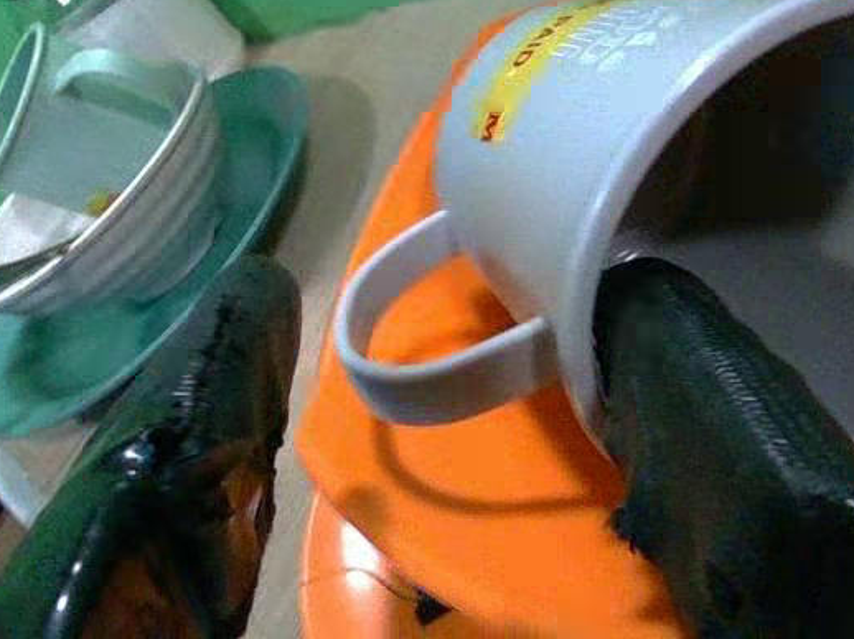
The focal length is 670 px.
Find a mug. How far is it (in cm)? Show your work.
Pixel: (78, 121)
Edges: (61, 206), (105, 49)
Apparent size = sqrt((105 - 61)**2 + (206 - 49)**2) = 163 px
Real size ~ 7.3 cm
Distance from the camera = focal length * real size / apparent size = 670 * 7.3 / 163 = 30.0 cm
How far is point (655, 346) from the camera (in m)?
0.08
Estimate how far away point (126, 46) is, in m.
0.42
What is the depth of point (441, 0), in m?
0.35
